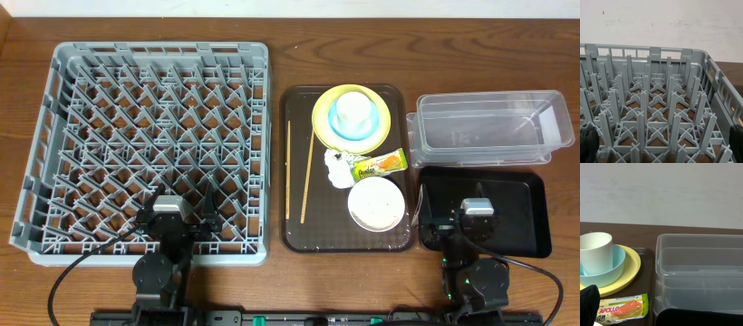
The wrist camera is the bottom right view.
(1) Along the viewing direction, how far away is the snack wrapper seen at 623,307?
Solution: 10.3 inches
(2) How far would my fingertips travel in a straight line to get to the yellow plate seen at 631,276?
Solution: 9.7 inches
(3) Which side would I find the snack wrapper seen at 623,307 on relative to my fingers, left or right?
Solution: Left
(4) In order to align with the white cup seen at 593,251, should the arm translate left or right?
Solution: Left
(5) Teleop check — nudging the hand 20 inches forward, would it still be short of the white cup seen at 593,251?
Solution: No
